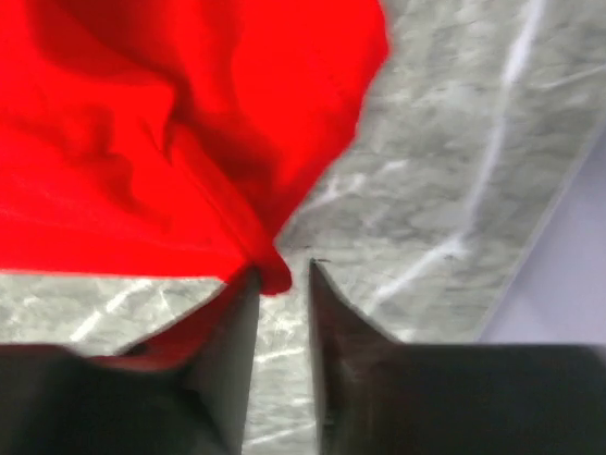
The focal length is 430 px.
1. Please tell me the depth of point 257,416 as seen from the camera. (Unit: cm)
around 24.8 centimetres
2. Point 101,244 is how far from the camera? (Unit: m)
around 0.162 metres
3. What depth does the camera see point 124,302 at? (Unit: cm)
around 18.6 centimetres
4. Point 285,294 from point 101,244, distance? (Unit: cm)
around 7.7 centimetres
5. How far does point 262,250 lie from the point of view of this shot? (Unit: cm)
around 15.5 centimetres
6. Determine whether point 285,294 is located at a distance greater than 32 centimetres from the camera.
no
